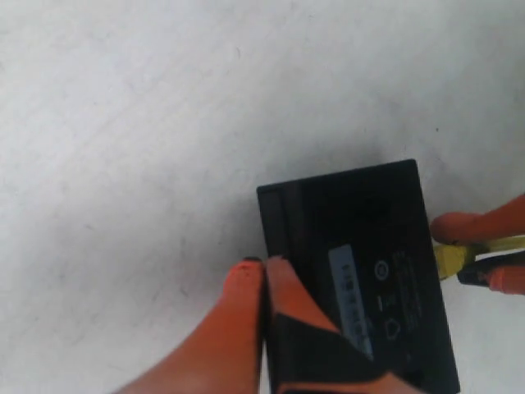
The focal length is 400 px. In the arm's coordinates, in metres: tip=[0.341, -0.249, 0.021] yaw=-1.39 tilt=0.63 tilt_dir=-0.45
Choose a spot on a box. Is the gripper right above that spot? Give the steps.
Box: pixel (361, 247)
Where the gripper would land: (233, 276)
Error right in the picture ≈ 0.030 m
Error up in the picture ≈ 0.012 m
Picture right, in the arm's axes = (cos(yaw), sin(yaw)) = (cos(-1.39), sin(-1.39)) = (0.180, -0.984)
Picture up, in the arm's axes = (-sin(yaw), cos(yaw)) = (0.984, 0.180)
Move = error right × picture right + error up × picture up = 0.030 × (0.180, -0.984) + 0.012 × (0.984, 0.180) = (0.017, -0.027) m
Goal = tip + move = (0.341, -0.249) + (0.017, -0.027) = (0.358, -0.276) m
Distance to move = √(0.017² + (-0.027)²) = 0.032 m
Lined up (within 0.02 m)? 0.032 ≥ 0.02, so no
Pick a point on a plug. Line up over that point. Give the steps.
Plug: pixel (450, 261)
Where the gripper would land: (233, 276)
Error right in the picture ≈ 0.083 m
Error up in the picture ≈ 0.005 m
Picture right, in the arm's axes = (cos(yaw), sin(yaw)) = (cos(-1.39), sin(-1.39)) = (0.180, -0.984)
Picture up, in the arm's axes = (-sin(yaw), cos(yaw)) = (0.984, 0.180)
Move = error right × picture right + error up × picture up = 0.083 × (0.180, -0.984) + 0.005 × (0.984, 0.180) = (0.020, -0.081) m
Goal = tip + move = (0.341, -0.249) + (0.020, -0.081) = (0.361, -0.330) m
Distance to move = √(0.020² + (-0.081)²) = 0.083 m
Lined up before moving (within 0.02 m)? 0.083 ≥ 0.02, so no
